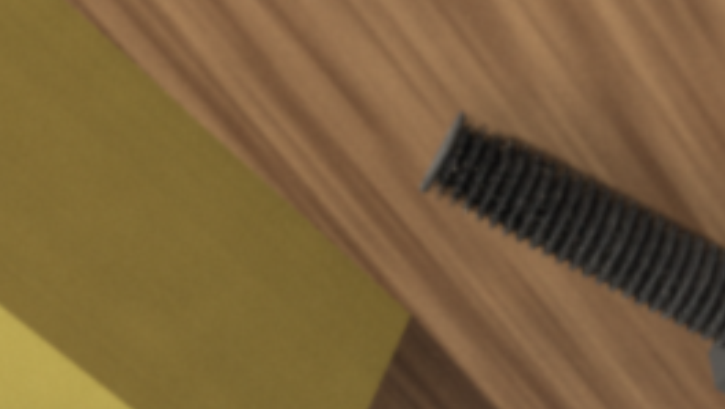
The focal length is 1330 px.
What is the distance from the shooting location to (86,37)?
15.7cm

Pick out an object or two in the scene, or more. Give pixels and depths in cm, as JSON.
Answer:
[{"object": "bolt", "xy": [654, 264], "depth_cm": 13.6}]

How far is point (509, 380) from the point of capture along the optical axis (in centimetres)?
17.7

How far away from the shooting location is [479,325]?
0.171m

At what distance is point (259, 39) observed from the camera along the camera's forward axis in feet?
0.490

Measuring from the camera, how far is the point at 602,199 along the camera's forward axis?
0.137 m

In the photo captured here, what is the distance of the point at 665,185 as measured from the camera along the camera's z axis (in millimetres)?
142

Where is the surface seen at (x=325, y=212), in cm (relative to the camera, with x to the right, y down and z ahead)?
(-0.4, 0.1, 16.6)

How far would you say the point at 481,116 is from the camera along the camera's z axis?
145 mm

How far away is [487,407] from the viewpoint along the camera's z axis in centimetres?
18.3

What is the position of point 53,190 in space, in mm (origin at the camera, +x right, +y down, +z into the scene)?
(-33, -2, 147)
